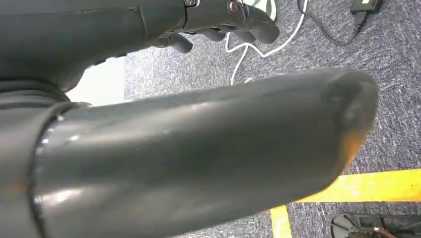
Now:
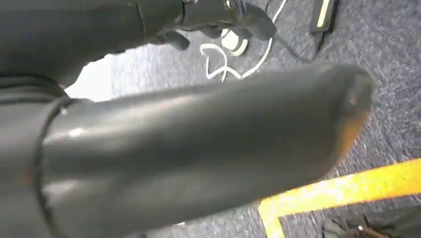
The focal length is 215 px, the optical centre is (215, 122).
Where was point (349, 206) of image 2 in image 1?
[365, 204]
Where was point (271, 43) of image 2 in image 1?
[303, 20]
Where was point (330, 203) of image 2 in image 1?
[344, 198]
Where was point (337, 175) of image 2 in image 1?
[357, 172]
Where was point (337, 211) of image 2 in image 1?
[351, 207]
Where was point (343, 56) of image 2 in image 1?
[387, 42]
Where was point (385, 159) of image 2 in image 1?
[415, 161]
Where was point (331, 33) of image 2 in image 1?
[376, 14]
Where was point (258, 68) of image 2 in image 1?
[283, 47]
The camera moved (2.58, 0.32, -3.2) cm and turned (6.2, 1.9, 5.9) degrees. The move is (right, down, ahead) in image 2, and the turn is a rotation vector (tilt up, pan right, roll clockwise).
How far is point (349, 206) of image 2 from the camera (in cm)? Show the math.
In image 1: (365, 204)
Lens distortion: small
Without the rotation = (365, 204) rotated by (-6.2, -1.9, -5.9) degrees = (370, 213)
Disparity in x = 370 - 349 = 21 px
Pixels from centre = 370 - 215 = 155 px
Depth = (focal length × move right - pixels from centre × move ahead) / disparity = (215 × 2.58 - 155 × (-3.2)) / 21 = (554.7 - (-496)) / 21 = 1050.7 / 21 = 50.0 cm
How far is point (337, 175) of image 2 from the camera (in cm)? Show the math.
In image 1: (357, 172)
Lens distortion: small
Without the rotation = (357, 172) rotated by (-6.2, -1.9, -5.9) degrees = (356, 181)
Disparity in x = 356 - 337 = 19 px
Pixels from centre = 356 - 215 = 141 px
Depth = (focal length × move right - pixels from centre × move ahead) / disparity = (215 × 2.58 - 141 × (-3.2)) / 19 = (554.7 - (-451.2)) / 19 = 1005.9 / 19 = 52.9 cm
